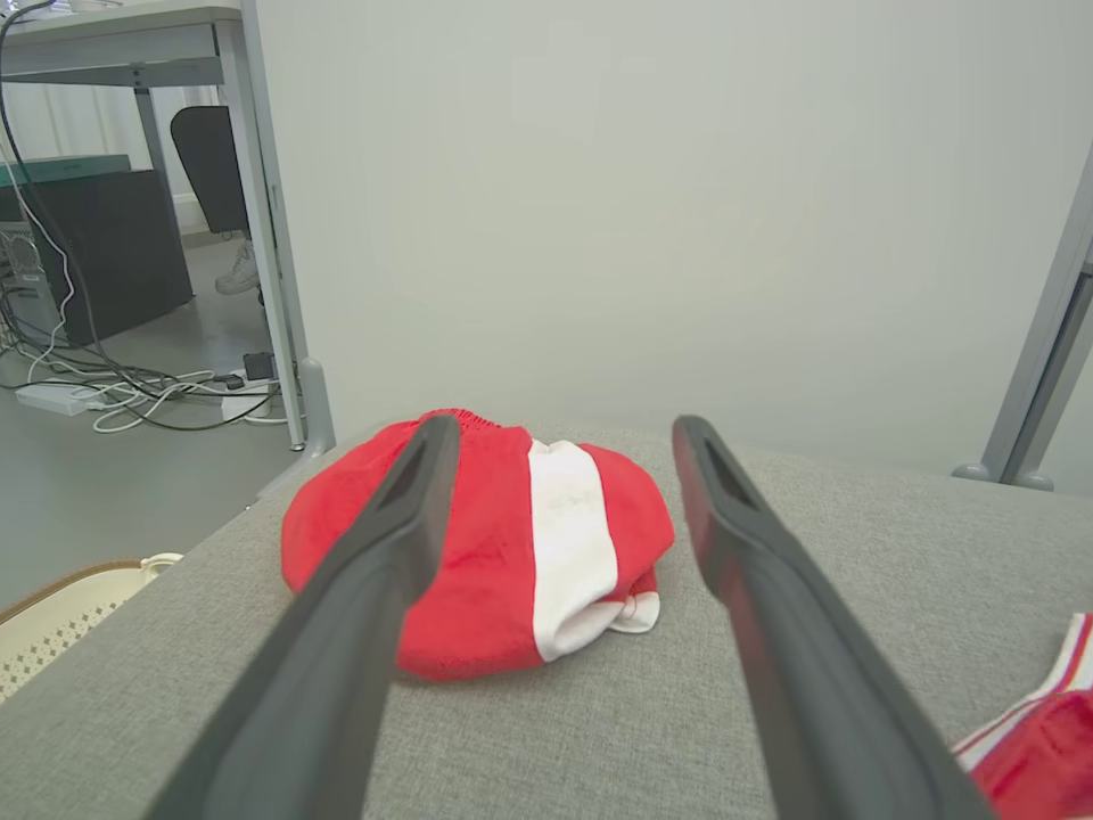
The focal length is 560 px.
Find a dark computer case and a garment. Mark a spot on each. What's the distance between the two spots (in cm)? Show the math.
Dark computer case: at (109, 212), depth ≈ 149.6 cm
Garment: at (560, 527), depth ≈ 26.5 cm
Gap in the image plane ≈ 142.2 cm
Depth gap = 149.6 − 26.5 = 123.1 cm
Distance = √(gap in the image plane² + depth gap²) = √(142.2² + 123.1²) = 188.1 cm
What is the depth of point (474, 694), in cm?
22.8
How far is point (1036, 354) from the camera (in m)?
0.601
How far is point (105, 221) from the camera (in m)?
1.487
